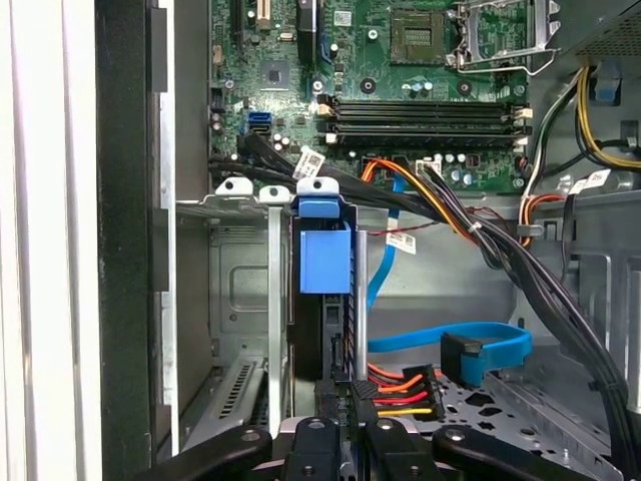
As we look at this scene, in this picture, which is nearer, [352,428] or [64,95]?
[352,428]

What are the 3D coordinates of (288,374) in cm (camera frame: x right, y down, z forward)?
(-1.3, 5.6, 17.2)

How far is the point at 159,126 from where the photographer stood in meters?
0.152

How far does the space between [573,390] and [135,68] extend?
0.308 meters

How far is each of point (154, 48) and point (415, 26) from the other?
22.6 cm

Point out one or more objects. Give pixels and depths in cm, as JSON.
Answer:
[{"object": "grey metal drive cage", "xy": [241, 291], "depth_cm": 31.9}]

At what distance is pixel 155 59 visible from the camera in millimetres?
150

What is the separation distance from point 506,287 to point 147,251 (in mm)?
289

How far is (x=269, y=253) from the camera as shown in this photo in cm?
16.7

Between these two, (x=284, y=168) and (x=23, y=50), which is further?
(x=23, y=50)

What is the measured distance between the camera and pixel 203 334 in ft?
0.927

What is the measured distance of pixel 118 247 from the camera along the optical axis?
0.479 feet

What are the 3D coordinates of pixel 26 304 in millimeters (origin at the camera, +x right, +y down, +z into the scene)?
(-239, 47, 321)

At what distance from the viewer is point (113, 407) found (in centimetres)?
14.8

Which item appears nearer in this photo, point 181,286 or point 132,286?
point 132,286

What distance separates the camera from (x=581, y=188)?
0.244m

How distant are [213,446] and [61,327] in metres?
0.286

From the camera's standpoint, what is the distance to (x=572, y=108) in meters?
0.314
